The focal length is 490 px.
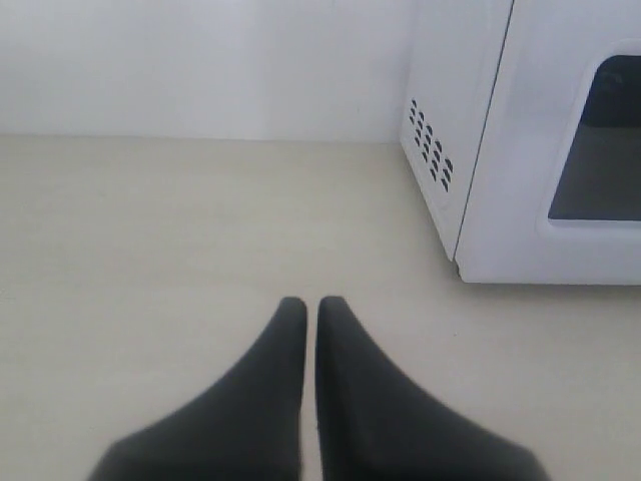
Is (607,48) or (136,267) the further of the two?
(136,267)

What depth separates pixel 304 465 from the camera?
51 mm

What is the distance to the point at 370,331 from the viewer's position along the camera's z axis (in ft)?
1.241

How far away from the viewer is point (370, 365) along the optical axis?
0.084 metres

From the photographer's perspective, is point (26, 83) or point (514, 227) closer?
point (514, 227)

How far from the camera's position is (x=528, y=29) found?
0.302m

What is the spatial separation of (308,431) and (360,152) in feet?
1.998

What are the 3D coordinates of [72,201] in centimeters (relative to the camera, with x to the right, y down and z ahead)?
(-27.1, -1.8, 54.8)

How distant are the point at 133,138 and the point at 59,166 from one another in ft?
0.329

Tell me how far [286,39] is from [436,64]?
0.668ft

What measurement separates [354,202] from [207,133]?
0.241 metres

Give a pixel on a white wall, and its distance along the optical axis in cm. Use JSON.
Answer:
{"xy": [201, 60], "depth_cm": 60.8}

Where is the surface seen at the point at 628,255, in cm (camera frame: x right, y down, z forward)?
(24.9, 3.0, 40.1)

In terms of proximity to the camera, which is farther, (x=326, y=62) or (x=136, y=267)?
(x=326, y=62)

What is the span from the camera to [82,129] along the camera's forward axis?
65.5 centimetres

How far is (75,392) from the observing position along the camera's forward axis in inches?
13.11

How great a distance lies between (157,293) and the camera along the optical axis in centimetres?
41.8

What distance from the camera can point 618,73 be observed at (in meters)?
0.320
